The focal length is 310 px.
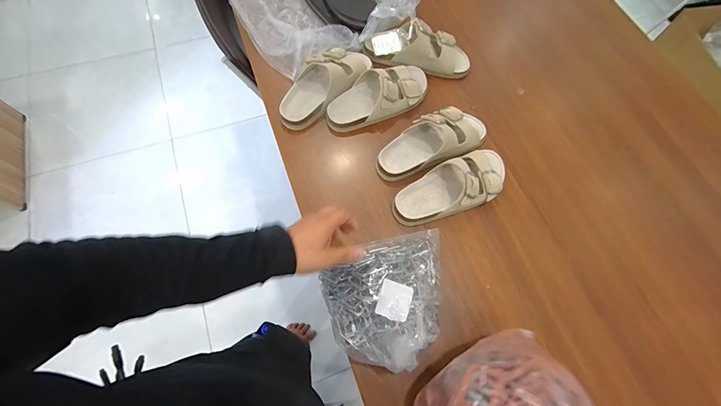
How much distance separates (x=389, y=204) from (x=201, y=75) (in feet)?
4.685

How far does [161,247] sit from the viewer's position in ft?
1.106

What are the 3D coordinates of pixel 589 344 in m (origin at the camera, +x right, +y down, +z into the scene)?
(0.379, 0.234, 0.519)

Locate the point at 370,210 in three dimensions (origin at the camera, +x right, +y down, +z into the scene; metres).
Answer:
(0.019, 0.015, 0.607)

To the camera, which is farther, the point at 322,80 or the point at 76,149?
the point at 76,149

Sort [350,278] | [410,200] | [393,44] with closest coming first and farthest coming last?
[350,278] → [410,200] → [393,44]

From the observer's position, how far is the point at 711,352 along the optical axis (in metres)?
0.544

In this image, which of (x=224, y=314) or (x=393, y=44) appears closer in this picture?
(x=393, y=44)

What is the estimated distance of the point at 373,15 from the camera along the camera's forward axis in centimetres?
70.3

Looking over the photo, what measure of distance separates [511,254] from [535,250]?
4.6cm

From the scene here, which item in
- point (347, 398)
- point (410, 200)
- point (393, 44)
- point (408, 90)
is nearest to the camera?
point (410, 200)

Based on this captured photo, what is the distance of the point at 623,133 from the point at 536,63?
0.248 m

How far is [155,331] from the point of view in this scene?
103.8cm

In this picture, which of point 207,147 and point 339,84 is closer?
point 339,84

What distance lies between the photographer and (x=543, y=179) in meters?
0.644

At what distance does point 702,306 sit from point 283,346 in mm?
746

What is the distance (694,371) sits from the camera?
1.721ft

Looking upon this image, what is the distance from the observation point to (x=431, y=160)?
0.610m

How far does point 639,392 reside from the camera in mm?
502

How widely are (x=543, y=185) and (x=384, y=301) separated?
0.412 meters

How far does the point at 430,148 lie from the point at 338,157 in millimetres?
190

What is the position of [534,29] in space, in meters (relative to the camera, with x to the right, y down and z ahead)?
(0.452, -0.447, 0.812)

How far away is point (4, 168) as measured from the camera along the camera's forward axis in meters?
1.119
